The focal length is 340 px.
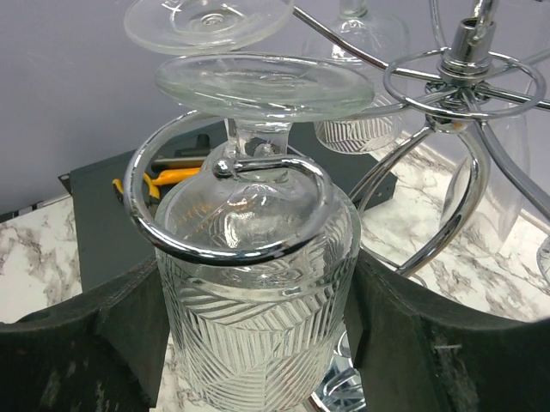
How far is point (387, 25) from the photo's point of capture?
0.19 meters

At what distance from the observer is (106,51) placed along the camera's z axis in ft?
1.70

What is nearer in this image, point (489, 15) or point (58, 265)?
point (489, 15)

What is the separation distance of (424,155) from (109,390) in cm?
60.6

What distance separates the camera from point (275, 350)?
0.328 ft

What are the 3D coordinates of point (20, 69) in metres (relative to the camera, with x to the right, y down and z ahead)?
(-0.372, -0.201, 0.480)

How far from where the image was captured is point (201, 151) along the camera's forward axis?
0.53 meters

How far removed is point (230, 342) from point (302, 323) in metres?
0.02

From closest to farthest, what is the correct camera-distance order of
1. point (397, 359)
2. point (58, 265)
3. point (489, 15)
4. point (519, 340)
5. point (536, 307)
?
point (519, 340)
point (397, 359)
point (489, 15)
point (536, 307)
point (58, 265)

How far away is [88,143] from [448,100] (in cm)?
61.0

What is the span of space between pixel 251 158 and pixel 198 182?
0.02m

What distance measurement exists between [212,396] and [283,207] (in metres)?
0.07

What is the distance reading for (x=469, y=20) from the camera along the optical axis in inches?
4.60

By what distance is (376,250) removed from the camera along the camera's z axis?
462 mm

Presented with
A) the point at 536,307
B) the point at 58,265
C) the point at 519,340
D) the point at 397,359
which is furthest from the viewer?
the point at 58,265

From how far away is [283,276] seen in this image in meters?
0.09

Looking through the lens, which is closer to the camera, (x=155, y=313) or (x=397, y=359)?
(x=397, y=359)

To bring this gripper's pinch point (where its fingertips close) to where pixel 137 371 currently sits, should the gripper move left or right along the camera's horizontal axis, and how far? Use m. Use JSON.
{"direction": "left", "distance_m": 0.035}

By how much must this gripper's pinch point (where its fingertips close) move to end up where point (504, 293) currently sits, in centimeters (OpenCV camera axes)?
(28.2, 8.4, 25.8)

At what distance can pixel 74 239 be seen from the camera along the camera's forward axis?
511 mm

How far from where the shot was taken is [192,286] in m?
0.09

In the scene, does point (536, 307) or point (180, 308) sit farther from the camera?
point (536, 307)

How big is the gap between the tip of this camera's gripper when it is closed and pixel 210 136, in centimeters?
47.3

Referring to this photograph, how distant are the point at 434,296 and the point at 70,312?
0.294 feet

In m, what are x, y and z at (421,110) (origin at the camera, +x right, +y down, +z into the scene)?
(0.053, -0.036, 0.122)

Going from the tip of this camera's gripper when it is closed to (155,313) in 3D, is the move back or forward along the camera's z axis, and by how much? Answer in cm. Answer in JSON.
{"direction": "back", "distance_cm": 3.7}

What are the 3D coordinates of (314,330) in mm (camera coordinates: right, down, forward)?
(11, 37, 102)
